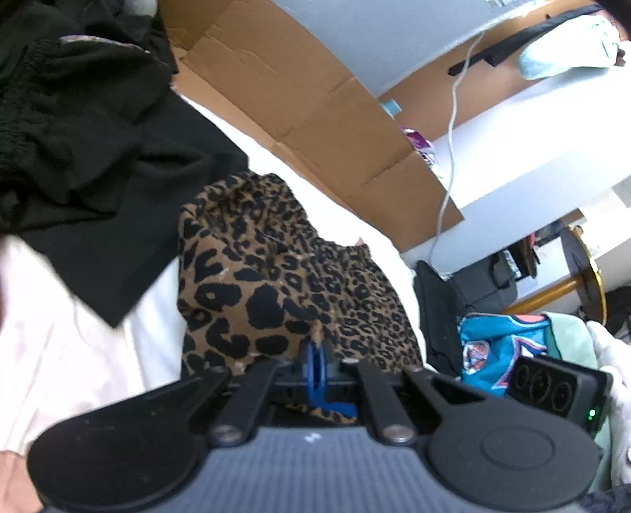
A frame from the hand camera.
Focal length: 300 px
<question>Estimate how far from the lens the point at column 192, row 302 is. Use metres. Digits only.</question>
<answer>0.187</answer>
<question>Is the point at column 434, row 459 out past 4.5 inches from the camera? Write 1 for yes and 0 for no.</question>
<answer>0</answer>
